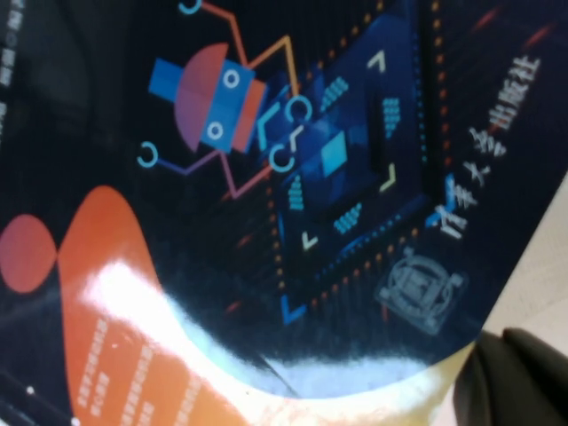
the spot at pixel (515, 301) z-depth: 136 millimetres
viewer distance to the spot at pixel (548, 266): 132 millimetres
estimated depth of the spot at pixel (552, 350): 104 millimetres
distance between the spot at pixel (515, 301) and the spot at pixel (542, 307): 6 millimetres
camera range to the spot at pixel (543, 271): 133 millimetres
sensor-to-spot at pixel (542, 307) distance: 134 millimetres
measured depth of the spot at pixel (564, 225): 130 millimetres
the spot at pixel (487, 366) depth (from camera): 97 millimetres
